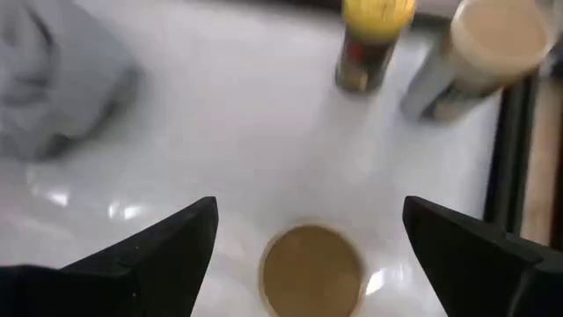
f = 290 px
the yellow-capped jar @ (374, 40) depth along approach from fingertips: 0.12 m.
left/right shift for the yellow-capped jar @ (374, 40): 0.05 m right.
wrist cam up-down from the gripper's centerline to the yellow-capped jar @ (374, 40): 0.06 m up.
